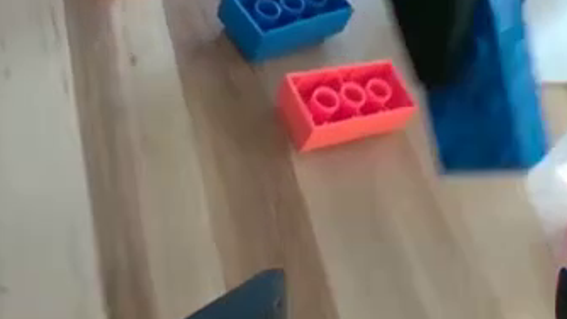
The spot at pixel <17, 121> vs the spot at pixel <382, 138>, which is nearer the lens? the spot at pixel <17, 121>
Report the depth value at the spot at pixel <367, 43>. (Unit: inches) about 13.0 inches
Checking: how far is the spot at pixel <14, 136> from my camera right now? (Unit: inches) about 9.1 inches
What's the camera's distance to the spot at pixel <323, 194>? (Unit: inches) about 10.3 inches
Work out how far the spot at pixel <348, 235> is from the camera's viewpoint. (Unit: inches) about 10.0 inches
